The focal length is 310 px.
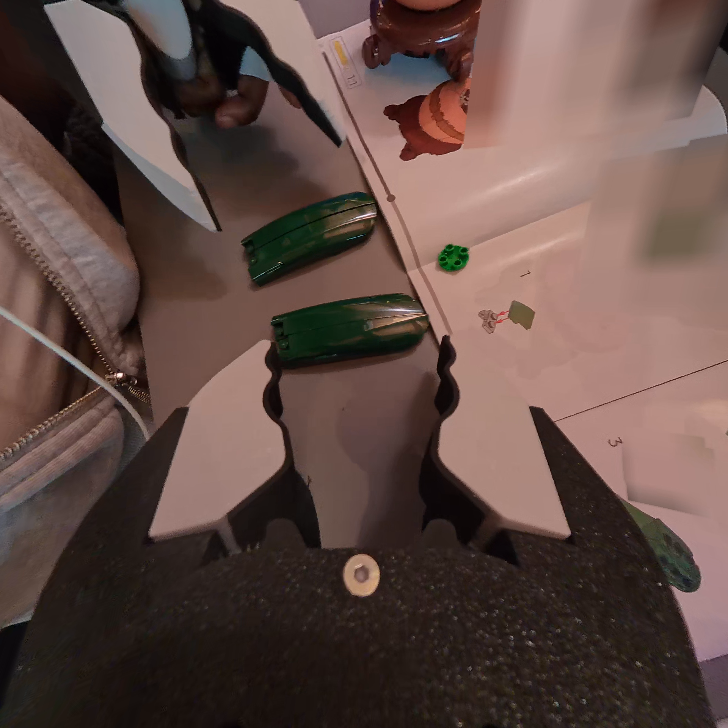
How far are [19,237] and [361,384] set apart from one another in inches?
6.51

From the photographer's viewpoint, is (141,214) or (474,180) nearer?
(474,180)

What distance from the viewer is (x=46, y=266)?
140 millimetres

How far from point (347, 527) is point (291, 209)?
7.31 inches

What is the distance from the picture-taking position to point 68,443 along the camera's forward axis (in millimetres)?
139

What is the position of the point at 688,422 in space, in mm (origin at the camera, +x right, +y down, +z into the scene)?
(143, 26, 134)

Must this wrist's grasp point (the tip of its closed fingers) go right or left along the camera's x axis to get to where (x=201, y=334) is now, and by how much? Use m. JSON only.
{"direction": "left", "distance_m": 0.095}

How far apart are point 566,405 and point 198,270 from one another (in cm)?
22.0

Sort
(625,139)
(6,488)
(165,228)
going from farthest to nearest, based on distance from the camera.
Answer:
1. (165,228)
2. (625,139)
3. (6,488)

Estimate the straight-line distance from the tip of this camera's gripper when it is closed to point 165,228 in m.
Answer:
0.166

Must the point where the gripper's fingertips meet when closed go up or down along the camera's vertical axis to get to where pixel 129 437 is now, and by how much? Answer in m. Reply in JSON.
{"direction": "down", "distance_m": 0.055}

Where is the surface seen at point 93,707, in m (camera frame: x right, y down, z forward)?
(-0.033, 0.042, 0.037)

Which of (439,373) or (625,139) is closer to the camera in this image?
(439,373)

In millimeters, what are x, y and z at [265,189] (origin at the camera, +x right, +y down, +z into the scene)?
(-64, -114, 199)

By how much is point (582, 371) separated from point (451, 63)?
0.640 ft

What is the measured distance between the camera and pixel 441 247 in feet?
0.553

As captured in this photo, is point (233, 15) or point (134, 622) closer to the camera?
point (134, 622)

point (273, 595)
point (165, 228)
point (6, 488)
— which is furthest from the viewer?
point (165, 228)

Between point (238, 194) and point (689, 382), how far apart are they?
0.876ft

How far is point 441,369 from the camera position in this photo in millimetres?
124

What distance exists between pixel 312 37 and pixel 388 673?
220 millimetres

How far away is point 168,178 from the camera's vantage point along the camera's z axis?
0.461ft

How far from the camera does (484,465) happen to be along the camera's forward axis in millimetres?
72

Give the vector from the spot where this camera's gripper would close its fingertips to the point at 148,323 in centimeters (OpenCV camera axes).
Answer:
(-13.2, -1.5, 4.6)

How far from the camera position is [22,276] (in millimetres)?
145

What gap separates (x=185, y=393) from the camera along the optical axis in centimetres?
17.5

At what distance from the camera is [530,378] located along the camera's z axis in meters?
0.149
